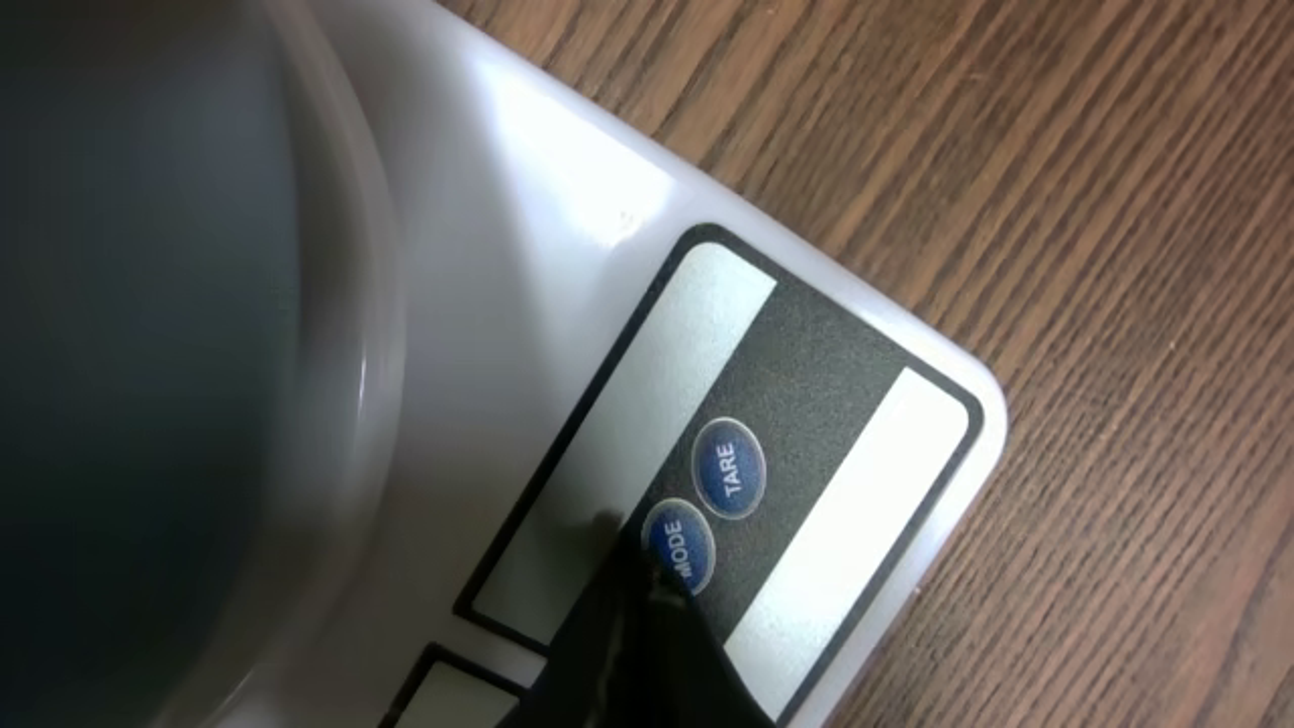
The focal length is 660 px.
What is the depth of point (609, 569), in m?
0.091
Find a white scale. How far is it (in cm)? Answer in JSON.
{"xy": [613, 294], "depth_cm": 9.3}
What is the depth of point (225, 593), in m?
0.093
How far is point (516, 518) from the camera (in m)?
0.096
